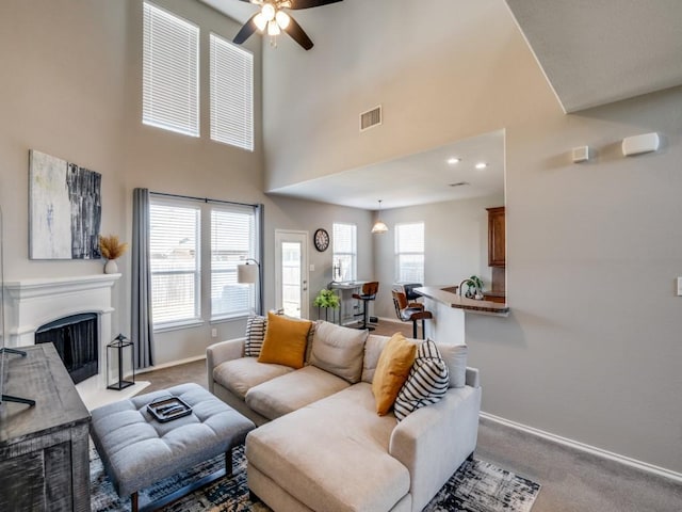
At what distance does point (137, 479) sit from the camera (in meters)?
1.61

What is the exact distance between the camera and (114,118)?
12.8ft

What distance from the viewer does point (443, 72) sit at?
311 centimetres

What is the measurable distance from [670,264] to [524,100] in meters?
1.57

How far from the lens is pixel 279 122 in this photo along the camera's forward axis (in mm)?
5160

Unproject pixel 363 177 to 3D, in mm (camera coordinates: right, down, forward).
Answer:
(315, -1078, 4402)

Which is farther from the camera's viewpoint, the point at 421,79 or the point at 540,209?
the point at 421,79

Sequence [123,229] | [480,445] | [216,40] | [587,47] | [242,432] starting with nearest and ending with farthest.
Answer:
[587,47]
[242,432]
[480,445]
[123,229]
[216,40]

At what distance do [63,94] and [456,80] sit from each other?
12.7 feet

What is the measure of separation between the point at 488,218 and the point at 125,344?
18.3 feet

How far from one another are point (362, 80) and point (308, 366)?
3.32 meters

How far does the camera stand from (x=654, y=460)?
2164 millimetres

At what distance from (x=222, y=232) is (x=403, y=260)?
12.8 ft

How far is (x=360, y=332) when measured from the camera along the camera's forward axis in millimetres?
2701

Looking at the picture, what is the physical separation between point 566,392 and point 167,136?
5342 millimetres

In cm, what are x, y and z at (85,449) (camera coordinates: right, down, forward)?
(-75, 57, 95)

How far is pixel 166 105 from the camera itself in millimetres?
4484

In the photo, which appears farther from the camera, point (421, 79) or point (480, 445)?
point (421, 79)

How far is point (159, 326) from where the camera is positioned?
4.37 meters

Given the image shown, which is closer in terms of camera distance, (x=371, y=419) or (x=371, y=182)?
(x=371, y=419)

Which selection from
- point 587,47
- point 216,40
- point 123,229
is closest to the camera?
point 587,47

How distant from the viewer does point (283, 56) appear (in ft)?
16.5

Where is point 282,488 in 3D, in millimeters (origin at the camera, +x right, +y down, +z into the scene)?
(-298, 1190, 1643)
